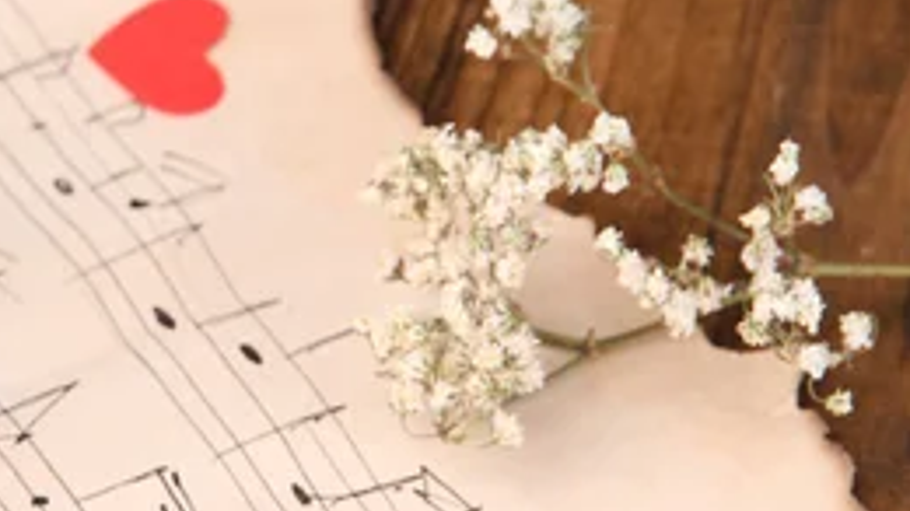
How far from the camera would you say the baby's breath flower near column 505, row 236 is?
[A] 0.67 meters
[B] 0.34 meters
[B] 0.34 meters
Find the depth of the point at column 831, row 92.
[A] 0.20 meters
[B] 0.38 meters
[B] 0.38 meters
Range to the point at column 82, row 106?
[A] 0.38 meters
[B] 0.72 meters
[C] 1.38 meters
[D] 0.20 meters
[A] 0.38 meters
i need the depth for the point at column 572, row 348
[A] 0.36 meters
[B] 0.18 meters
[A] 0.36 meters
